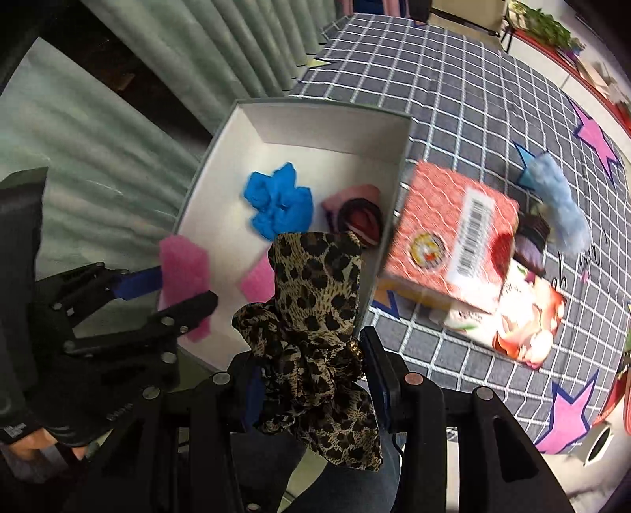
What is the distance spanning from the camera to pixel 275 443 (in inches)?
12.34

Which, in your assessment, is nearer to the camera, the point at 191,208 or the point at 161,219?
the point at 191,208

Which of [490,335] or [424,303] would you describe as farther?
[424,303]

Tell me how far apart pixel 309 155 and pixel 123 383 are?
319 millimetres

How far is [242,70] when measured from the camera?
659mm

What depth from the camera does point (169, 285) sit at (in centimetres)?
15.4

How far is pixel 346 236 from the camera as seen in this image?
0.285 ft

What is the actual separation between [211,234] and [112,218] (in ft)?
1.834

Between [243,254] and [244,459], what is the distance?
292mm

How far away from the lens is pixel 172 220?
31.01 inches

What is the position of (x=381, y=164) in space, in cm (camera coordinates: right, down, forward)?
(8.3, -13.5, 28.6)

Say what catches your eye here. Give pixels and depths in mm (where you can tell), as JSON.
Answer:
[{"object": "red patterned carton", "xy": [454, 244], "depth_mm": 123}, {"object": "printed tissue pack", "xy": [525, 323]}, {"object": "leopard-print scrunchie", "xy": [316, 315], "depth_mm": 90}, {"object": "checked cloth", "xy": [454, 98], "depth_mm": 276}]

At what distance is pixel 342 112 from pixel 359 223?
122 millimetres

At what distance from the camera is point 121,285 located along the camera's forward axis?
5.03 inches

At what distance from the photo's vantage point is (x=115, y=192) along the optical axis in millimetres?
505

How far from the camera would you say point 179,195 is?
0.759m

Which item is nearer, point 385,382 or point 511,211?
point 385,382

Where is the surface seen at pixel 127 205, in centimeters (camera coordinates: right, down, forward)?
(-59.3, -19.8, 56.6)
